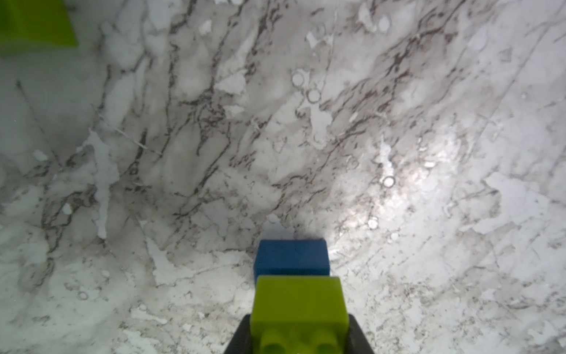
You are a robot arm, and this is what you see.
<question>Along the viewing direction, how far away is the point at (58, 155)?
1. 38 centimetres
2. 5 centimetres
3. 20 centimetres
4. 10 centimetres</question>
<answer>4</answer>
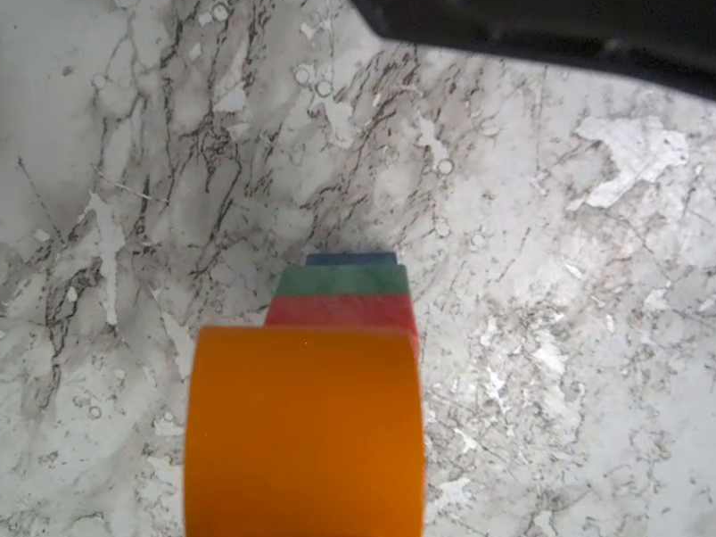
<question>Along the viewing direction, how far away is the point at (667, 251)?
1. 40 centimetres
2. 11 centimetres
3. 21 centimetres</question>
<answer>3</answer>
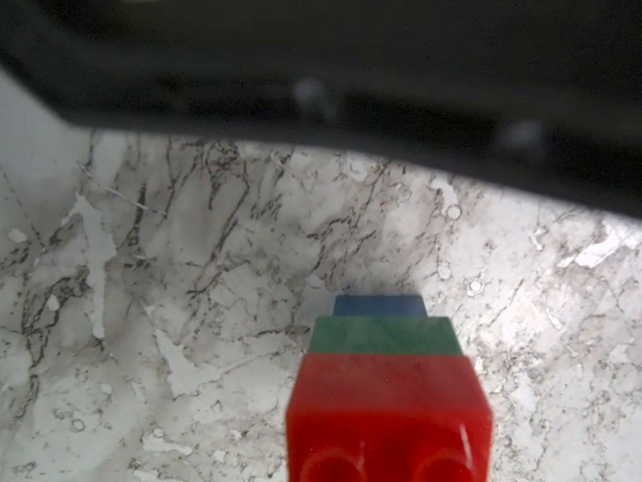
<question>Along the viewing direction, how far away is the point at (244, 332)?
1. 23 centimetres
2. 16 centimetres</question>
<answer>2</answer>
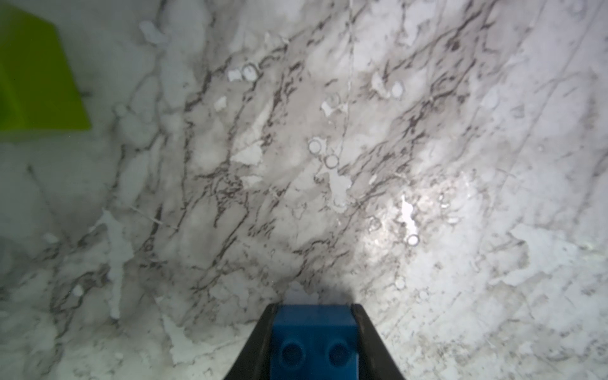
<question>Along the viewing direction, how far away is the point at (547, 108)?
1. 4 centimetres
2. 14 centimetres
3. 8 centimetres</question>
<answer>3</answer>
